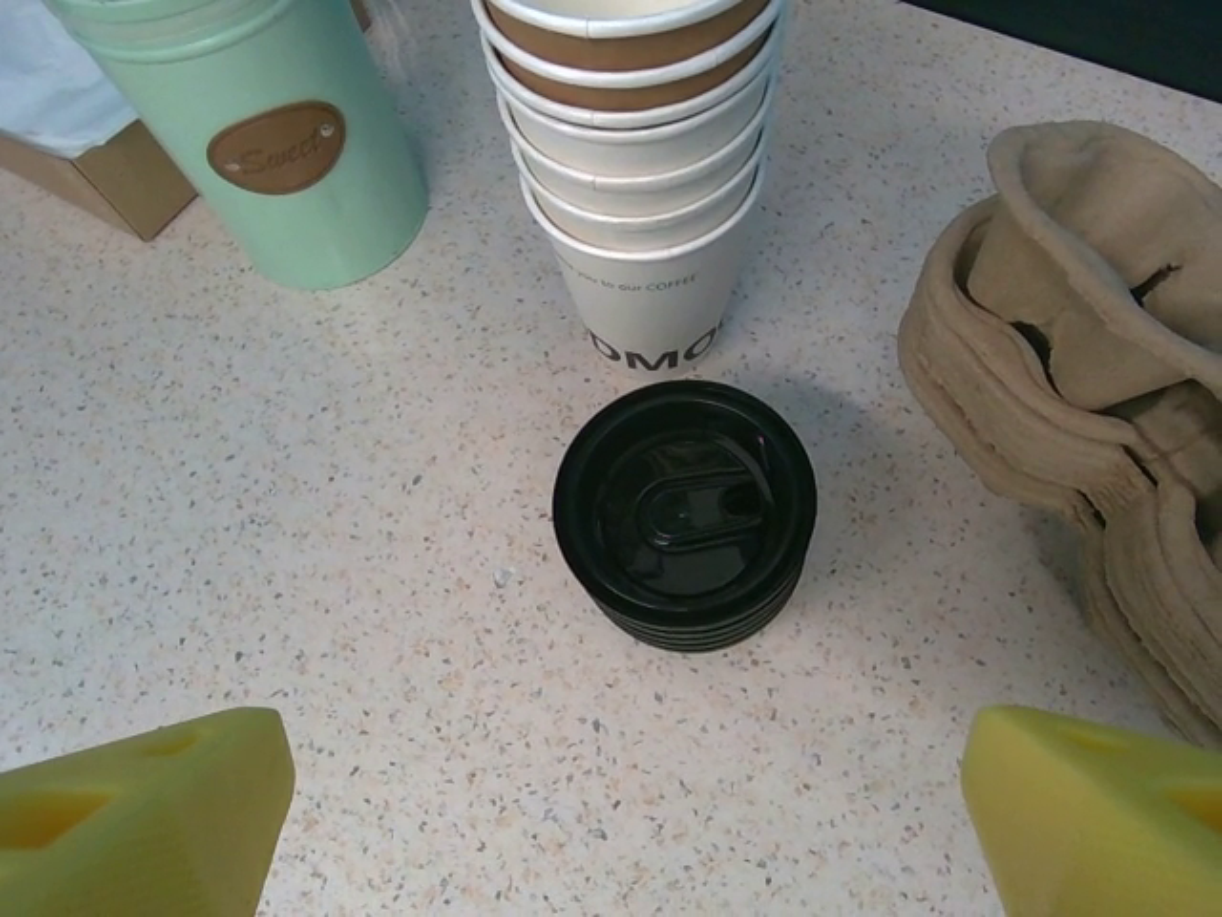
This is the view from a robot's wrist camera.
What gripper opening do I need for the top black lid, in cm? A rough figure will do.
It's about 9 cm across.
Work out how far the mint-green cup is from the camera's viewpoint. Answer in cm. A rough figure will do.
Looks like 30 cm.
